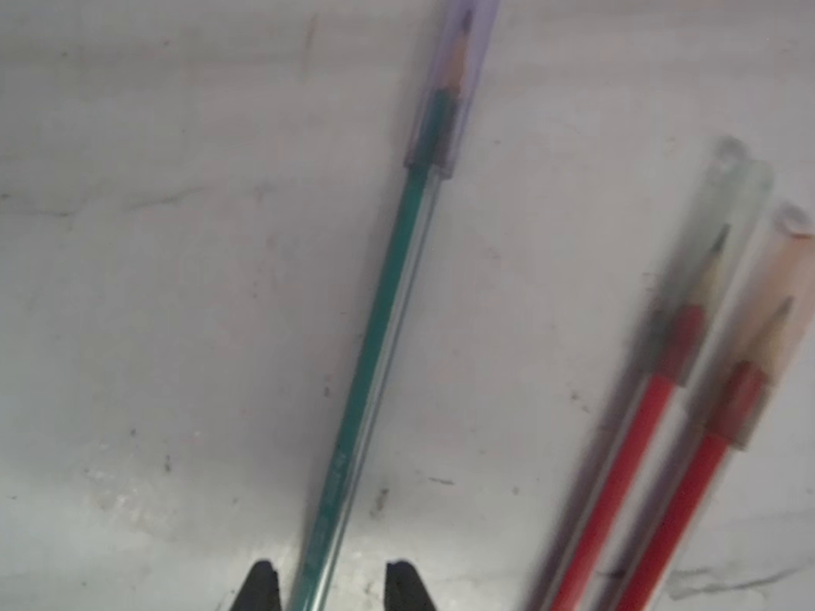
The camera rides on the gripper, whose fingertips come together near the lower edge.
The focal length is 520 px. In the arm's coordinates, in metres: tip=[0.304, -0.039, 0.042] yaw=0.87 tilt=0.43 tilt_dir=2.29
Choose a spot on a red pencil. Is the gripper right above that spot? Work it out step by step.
Red pencil: at (804, 266)
Spot straight below the gripper: (333, 523)
Error right in the picture ≈ 0.110 m
Error up in the picture ≈ 0.055 m
Picture right, in the arm's axes = (cos(yaw), sin(yaw)) = (cos(0.87), sin(0.87)) = (0.645, 0.764)
Picture up, in the arm's axes = (-sin(yaw), cos(yaw)) = (-0.764, 0.645)
Move = error right × picture right + error up × picture up = 0.110 × (0.645, 0.764) + 0.055 × (-0.764, 0.645) = (0.029, 0.120) m
Goal = tip + move = (0.304, -0.039) + (0.029, 0.120) = (0.333, 0.081) m
Length of the move = √(0.029² + 0.120²) = 0.123 m
Lined up (within 0.02 m)? 0.123 ≥ 0.02, so no
